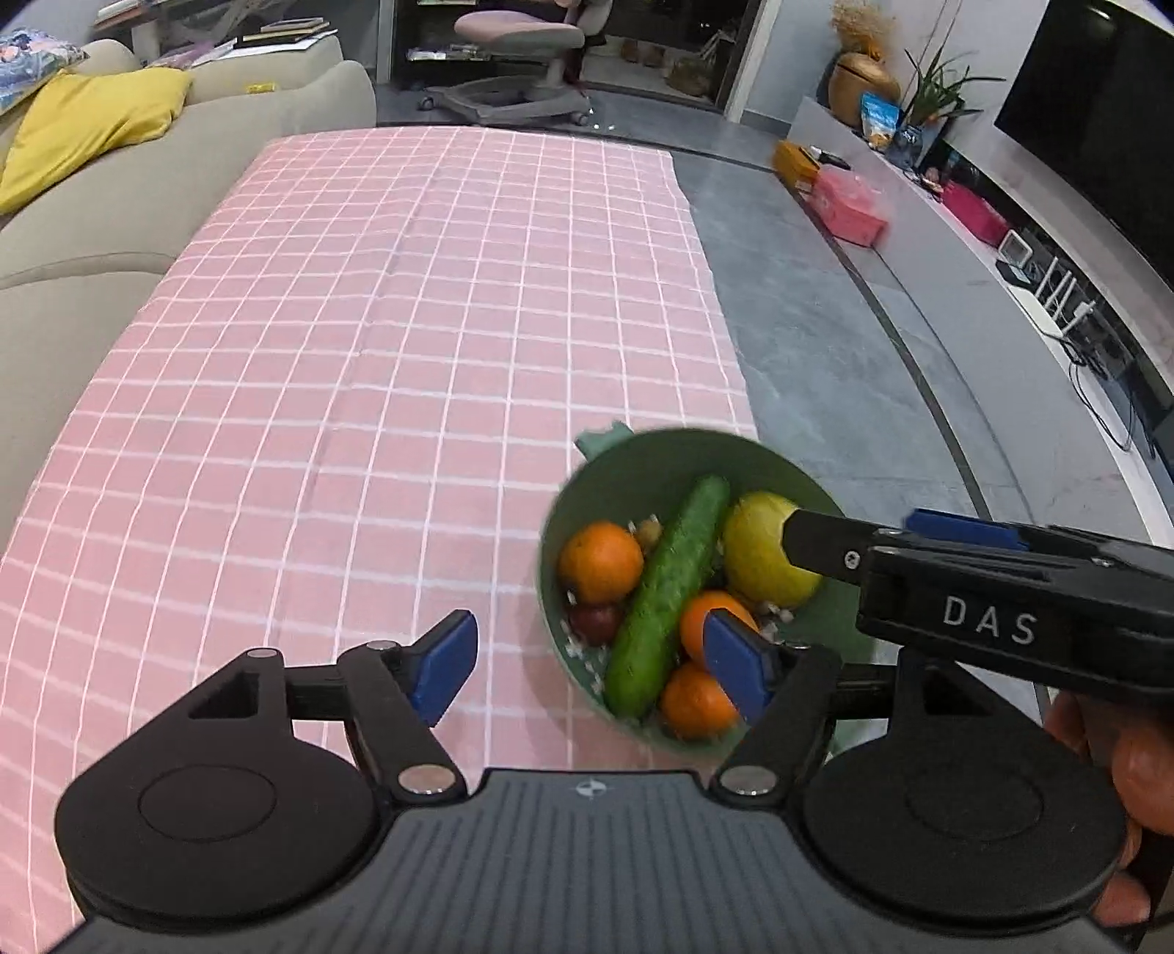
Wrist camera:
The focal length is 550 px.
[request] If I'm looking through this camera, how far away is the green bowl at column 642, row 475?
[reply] Around 13.3 inches.
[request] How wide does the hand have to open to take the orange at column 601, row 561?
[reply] Around 1.8 inches.
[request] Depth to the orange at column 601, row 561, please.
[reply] Around 11.8 inches.
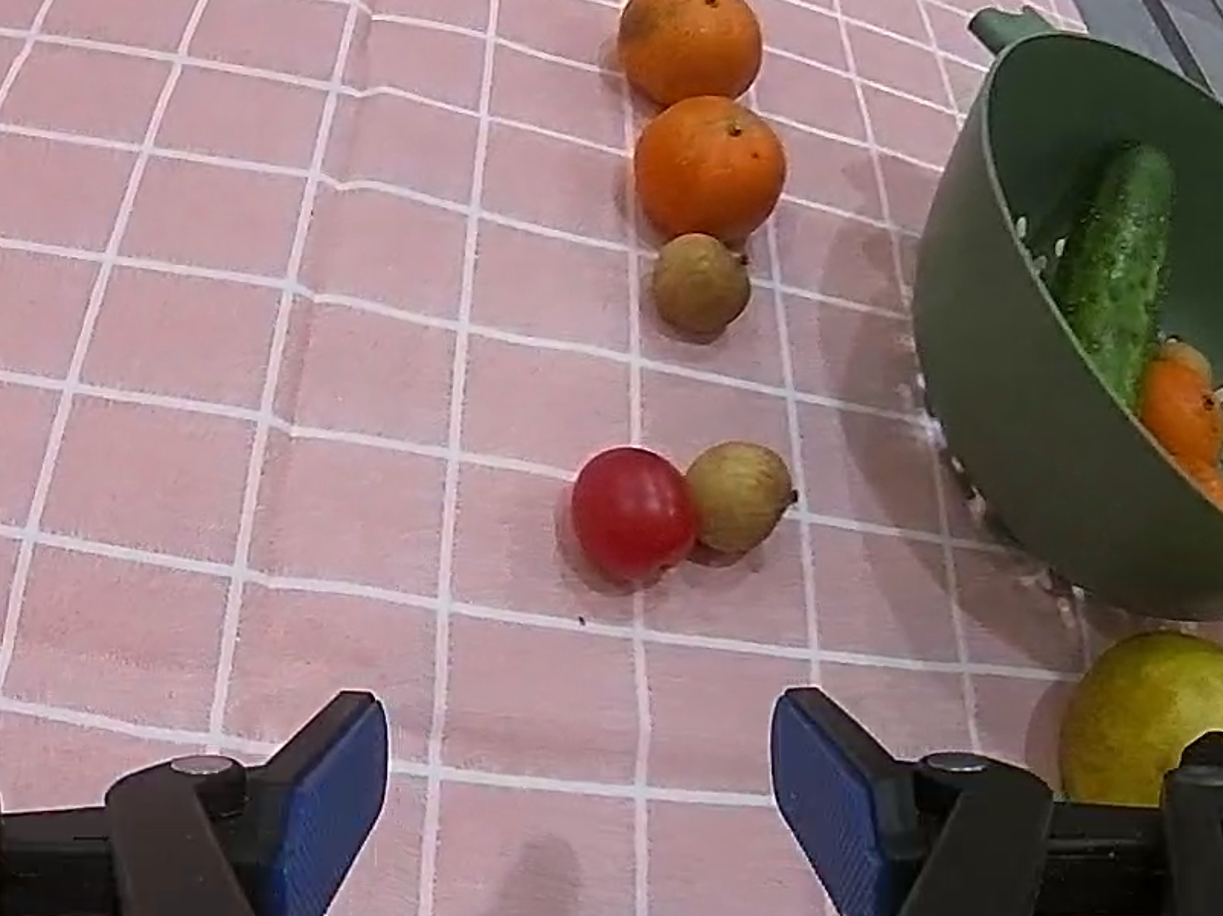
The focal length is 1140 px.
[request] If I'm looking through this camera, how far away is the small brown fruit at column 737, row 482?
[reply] Around 10.6 inches.
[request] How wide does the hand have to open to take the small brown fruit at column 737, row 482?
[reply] Around 1.0 inches.
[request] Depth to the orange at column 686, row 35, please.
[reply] Around 13.2 inches.
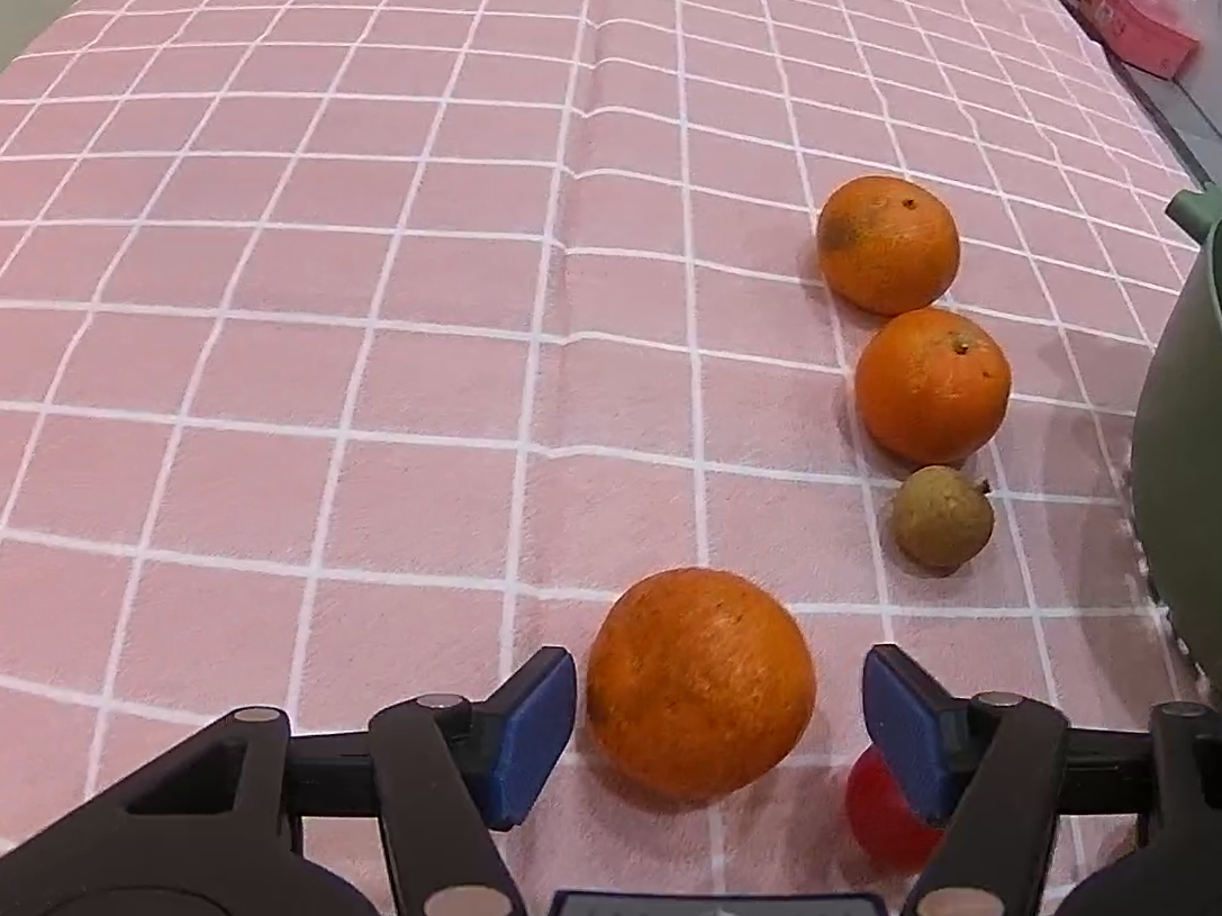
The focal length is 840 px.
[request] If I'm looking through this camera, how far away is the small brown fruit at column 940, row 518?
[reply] Around 8.1 inches.
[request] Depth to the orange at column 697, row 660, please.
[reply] Around 6.0 inches.
